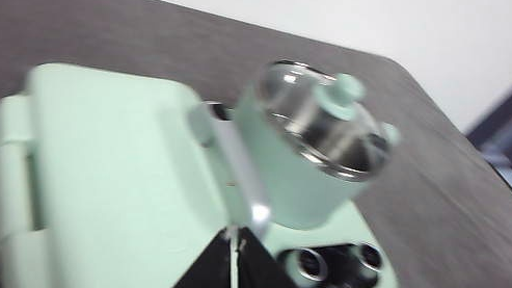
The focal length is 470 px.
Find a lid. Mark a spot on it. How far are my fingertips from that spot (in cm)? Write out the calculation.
Where the fingertips would meet: at (237, 243), depth: about 12.3 cm
Lid: at (313, 108), depth: about 45.3 cm
Ahead = object depth - fingertip depth = 45.3 - 12.3 = 33.0 cm
Right of the fingertips: about 7.5 cm
Down from the fingertips: about -5.1 cm
Straight-line distance = sqrt(ahead^2 + right^2 + down^2) = sqrt(33.0^2 + 7.5^2 + (-5.1)^2) = 34.2 cm
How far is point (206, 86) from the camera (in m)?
0.672
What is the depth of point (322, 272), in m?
0.414
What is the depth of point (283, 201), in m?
0.437
